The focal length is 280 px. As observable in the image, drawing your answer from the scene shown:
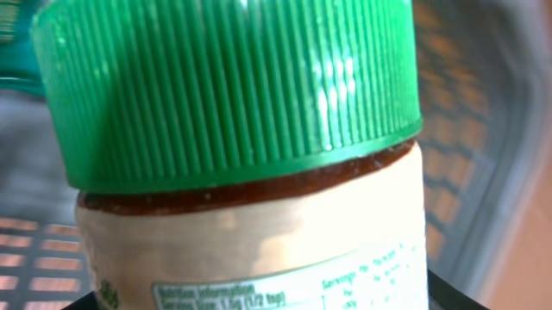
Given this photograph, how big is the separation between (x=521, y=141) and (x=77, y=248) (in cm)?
37.0

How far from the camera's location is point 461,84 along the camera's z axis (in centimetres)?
22.7

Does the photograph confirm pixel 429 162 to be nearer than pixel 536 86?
No

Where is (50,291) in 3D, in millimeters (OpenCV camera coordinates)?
(-150, 91, 184)

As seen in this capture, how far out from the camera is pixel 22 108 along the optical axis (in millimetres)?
235

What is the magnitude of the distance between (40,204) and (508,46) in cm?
38.0

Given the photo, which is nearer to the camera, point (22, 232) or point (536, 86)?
point (536, 86)

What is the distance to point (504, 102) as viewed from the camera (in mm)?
218

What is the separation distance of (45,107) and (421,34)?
30.9 centimetres

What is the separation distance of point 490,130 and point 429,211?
87 millimetres

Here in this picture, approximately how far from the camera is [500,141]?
0.232 m

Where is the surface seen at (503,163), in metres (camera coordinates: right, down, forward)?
(0.188, 0.006, 0.230)

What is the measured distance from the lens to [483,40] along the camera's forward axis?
0.566 ft

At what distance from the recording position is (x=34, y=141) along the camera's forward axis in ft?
0.794

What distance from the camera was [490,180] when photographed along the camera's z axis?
0.234m

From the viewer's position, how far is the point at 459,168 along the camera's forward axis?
0.828 ft

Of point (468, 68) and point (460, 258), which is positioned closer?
point (468, 68)
